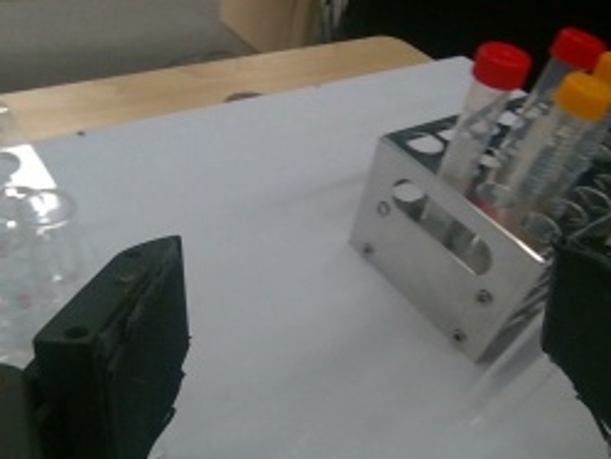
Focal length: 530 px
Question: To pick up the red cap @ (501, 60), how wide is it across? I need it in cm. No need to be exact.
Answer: 2 centimeters

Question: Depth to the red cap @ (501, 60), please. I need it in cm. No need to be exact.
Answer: 21 centimeters

